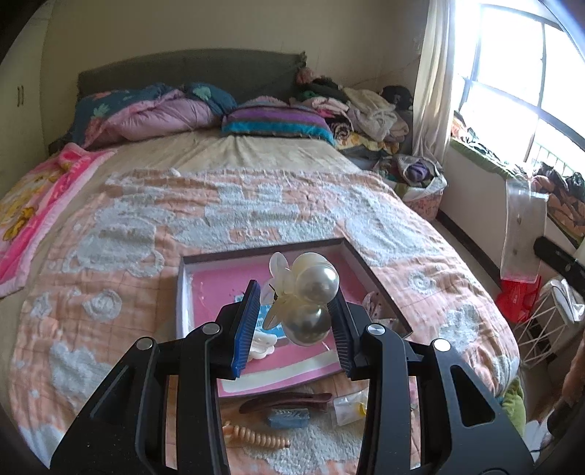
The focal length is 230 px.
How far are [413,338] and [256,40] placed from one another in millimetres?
2331

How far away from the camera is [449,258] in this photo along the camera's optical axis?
47.0 centimetres

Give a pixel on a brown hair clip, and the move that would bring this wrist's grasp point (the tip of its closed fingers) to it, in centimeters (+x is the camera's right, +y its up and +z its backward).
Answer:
(285,402), offset (-0.6, -14.8, -6.1)

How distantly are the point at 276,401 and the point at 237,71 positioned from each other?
6.858 ft

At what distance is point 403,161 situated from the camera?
145.8 centimetres

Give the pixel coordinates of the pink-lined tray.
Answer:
(219, 386)

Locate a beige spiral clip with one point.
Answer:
(256, 435)

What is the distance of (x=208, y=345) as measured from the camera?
2.68 inches

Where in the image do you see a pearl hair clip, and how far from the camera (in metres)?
(307, 296), 0.098 metres

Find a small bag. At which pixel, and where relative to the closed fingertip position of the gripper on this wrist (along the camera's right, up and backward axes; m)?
[349,404], offset (0.070, -0.171, -0.075)

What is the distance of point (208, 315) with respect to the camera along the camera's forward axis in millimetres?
295

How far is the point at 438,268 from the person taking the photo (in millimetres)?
430

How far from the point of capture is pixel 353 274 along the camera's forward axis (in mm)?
397

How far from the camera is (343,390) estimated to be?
0.23 m

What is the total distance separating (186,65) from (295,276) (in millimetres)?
2095

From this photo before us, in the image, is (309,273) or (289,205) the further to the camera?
(289,205)

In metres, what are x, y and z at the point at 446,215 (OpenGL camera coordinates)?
(1.288, 0.144, -1.557)

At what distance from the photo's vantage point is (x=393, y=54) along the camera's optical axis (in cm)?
156.9

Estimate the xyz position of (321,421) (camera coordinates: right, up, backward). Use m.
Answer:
(0.036, -0.227, -0.197)

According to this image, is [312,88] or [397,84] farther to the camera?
[397,84]

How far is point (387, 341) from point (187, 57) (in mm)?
2197

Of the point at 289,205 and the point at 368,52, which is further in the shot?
the point at 368,52
